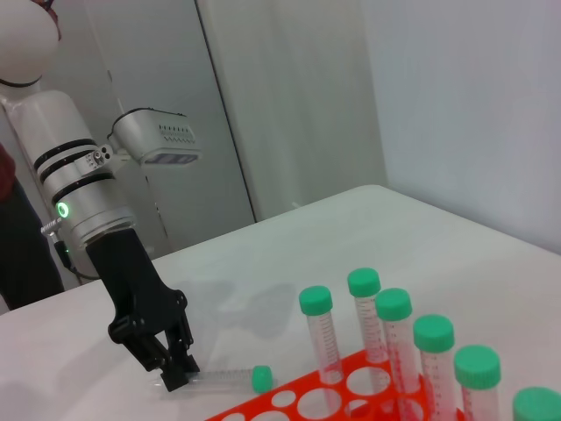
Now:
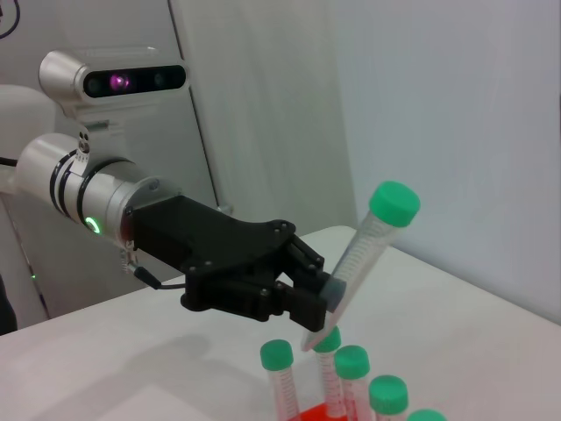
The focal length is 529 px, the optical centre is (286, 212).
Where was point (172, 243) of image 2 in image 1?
moved
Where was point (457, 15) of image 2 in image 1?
out of view
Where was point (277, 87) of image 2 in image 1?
[299, 48]
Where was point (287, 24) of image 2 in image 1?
out of view
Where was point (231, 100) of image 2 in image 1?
[253, 65]
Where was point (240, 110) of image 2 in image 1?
[262, 75]
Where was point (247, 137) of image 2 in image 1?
[270, 102]
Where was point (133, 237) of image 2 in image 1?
moved
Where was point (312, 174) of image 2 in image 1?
[338, 136]
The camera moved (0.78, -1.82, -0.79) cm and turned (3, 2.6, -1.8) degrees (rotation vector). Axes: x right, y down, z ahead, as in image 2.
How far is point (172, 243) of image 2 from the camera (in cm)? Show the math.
Match in image 1: it moved, so can't triangulate
Estimated depth: about 33.8 cm
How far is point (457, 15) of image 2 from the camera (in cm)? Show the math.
Match in image 1: out of view, so can't triangulate
Estimated depth: about 53.3 cm
